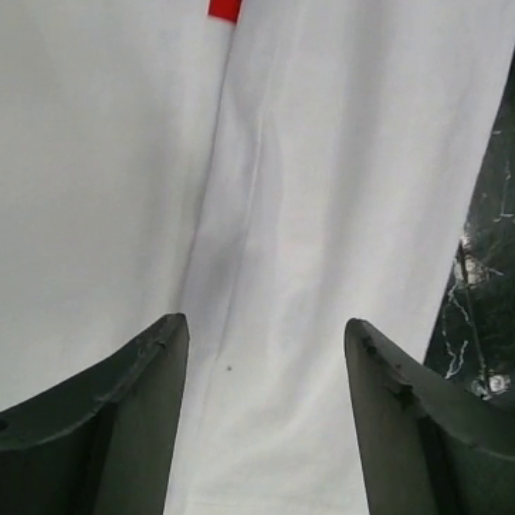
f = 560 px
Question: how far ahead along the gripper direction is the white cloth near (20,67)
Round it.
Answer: Roughly 10 centimeters.

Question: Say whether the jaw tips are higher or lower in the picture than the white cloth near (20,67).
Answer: Lower.

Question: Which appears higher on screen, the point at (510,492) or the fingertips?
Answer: The fingertips.

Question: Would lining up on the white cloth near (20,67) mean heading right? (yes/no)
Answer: no

